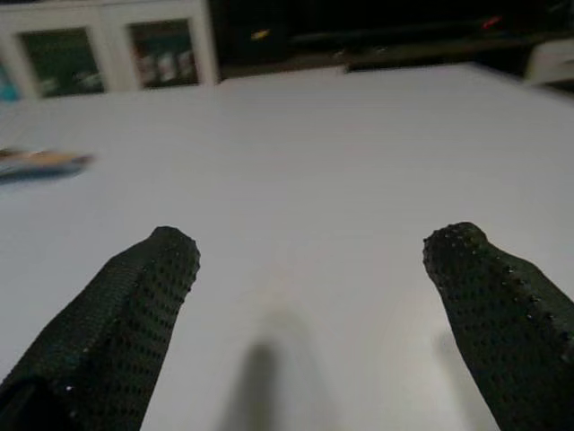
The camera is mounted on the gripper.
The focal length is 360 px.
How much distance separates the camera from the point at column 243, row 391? The camera sees the point at column 243, row 391 at a depth of 0.134 m.
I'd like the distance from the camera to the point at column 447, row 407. Looking through the camera, the point at column 447, row 407 is about 0.123 m away.
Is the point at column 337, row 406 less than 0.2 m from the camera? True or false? True
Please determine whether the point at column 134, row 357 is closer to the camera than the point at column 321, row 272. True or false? True
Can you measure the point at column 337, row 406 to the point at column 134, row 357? The Euclidean distance from the point at column 337, row 406 to the point at column 134, row 357 measures 0.086 m.
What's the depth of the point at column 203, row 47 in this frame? Measured from the camera, the point at column 203, row 47 is 1.316 m away.
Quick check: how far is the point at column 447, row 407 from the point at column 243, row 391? Between the point at column 447, row 407 and the point at column 243, row 391, the distance is 0.072 m.
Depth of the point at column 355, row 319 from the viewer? Looking through the camera, the point at column 355, row 319 is about 0.159 m away.
